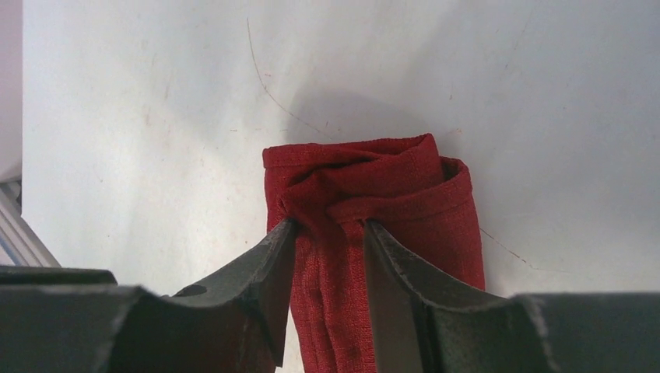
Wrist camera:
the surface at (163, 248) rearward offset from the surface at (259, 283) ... 173 mm
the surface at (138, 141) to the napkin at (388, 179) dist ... 194 mm
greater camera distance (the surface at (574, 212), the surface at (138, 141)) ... the surface at (138, 141)
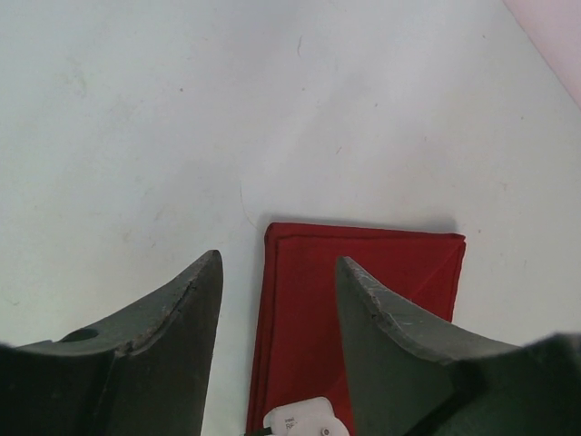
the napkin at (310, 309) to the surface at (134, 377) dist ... 337 mm
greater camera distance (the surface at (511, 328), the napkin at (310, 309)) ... the surface at (511, 328)
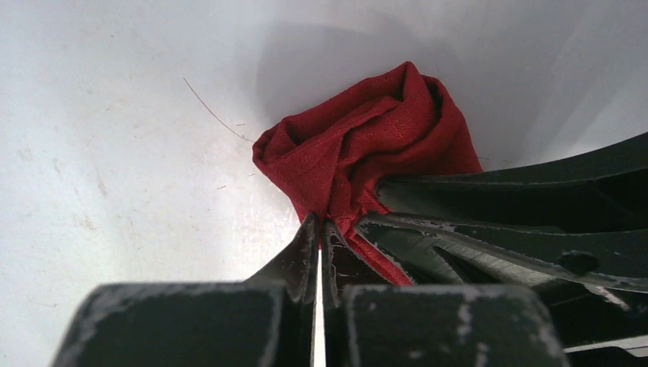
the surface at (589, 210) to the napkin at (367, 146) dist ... 86 mm
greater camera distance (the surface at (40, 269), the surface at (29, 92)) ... the surface at (40, 269)
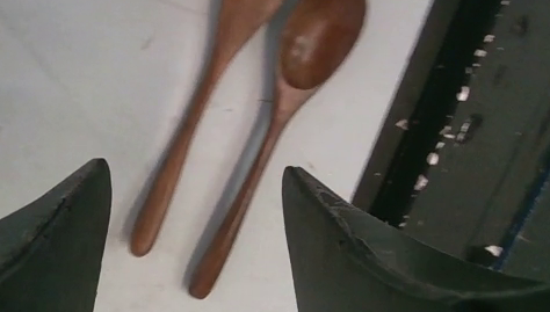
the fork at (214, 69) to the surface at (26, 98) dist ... 81 mm
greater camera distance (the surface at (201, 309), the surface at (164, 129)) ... the surface at (201, 309)
